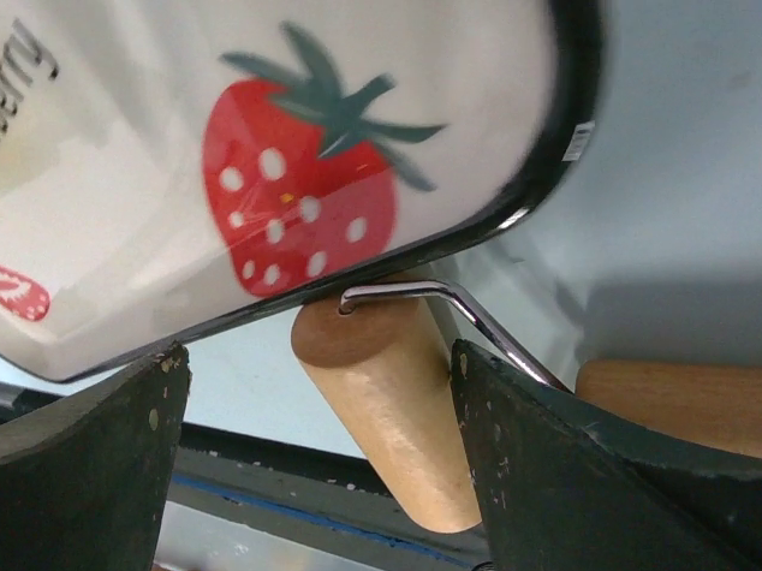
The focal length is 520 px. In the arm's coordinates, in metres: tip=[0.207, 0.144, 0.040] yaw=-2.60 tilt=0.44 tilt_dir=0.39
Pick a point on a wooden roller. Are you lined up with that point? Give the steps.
Wooden roller: at (370, 354)
Spot straight below the gripper: (318, 350)
Error right in the picture ≈ 0.018 m
Error up in the picture ≈ 0.017 m
Picture right, in the arm's axes = (cos(yaw), sin(yaw)) = (cos(-2.60), sin(-2.60)) = (-0.857, -0.516)
Picture up, in the arm's axes = (-sin(yaw), cos(yaw)) = (0.516, -0.857)
Move = error right · picture right + error up · picture up = 0.018 · (-0.857, -0.516) + 0.017 · (0.516, -0.857) = (-0.007, -0.024) m
Goal = tip + move = (0.207, 0.144) + (-0.007, -0.024) = (0.200, 0.120) m
Length of the move = √((-0.007)² + (-0.024)²) = 0.025 m
Lined up (within 0.02 m)? 0.025 ≥ 0.02, so no
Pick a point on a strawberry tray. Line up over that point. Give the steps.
Strawberry tray: at (250, 150)
Spot straight below the gripper: (318, 350)
Error right in the picture ≈ -0.032 m
Error up in the picture ≈ 0.044 m
Picture right, in the arm's axes = (cos(yaw), sin(yaw)) = (cos(-2.60), sin(-2.60)) = (-0.857, -0.516)
Picture up, in the arm's axes = (-sin(yaw), cos(yaw)) = (0.516, -0.857)
Move = error right · picture right + error up · picture up = -0.032 · (-0.857, -0.516) + 0.044 · (0.516, -0.857) = (0.050, -0.021) m
Goal = tip + move = (0.207, 0.144) + (0.050, -0.021) = (0.257, 0.123) m
Length of the move = √(0.050² + (-0.021)²) = 0.054 m
Already lined up (within 0.02 m)? 0.054 ≥ 0.02, so no
